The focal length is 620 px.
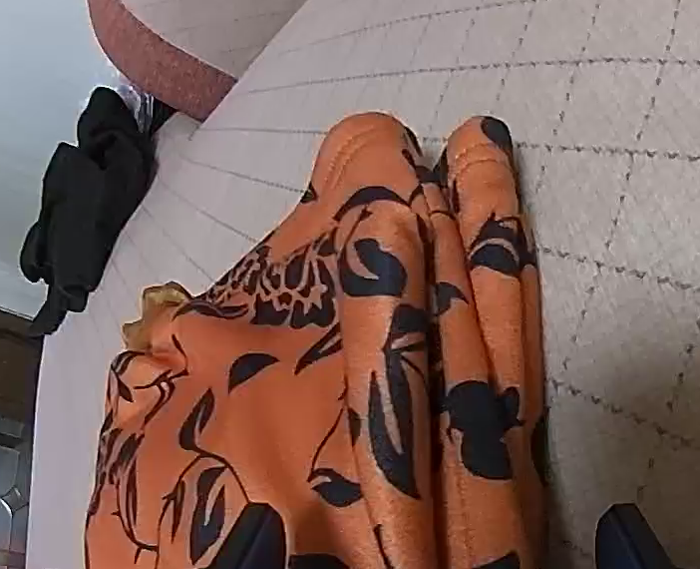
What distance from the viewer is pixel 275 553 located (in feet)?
0.36

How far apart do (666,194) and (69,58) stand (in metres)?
0.95

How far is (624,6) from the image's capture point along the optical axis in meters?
0.19

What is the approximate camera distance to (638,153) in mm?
166

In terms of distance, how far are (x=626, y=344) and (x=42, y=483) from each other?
744 millimetres

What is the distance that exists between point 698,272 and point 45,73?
100.8 centimetres

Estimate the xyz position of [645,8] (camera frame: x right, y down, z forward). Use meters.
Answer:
(0.097, -0.098, 0.178)

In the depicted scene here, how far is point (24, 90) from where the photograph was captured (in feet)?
2.95

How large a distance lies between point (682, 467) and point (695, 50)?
0.408 ft

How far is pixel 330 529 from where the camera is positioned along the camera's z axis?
0.13m

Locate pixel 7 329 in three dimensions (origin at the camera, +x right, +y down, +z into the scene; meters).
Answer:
(-0.777, 0.083, 1.226)

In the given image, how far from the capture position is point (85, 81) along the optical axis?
2.973 feet

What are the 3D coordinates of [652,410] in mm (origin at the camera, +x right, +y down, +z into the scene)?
(76, 31, 138)

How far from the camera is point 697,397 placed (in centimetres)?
13.0

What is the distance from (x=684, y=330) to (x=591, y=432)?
37 mm

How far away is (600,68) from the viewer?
18.8 centimetres

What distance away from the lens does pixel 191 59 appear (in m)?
0.56
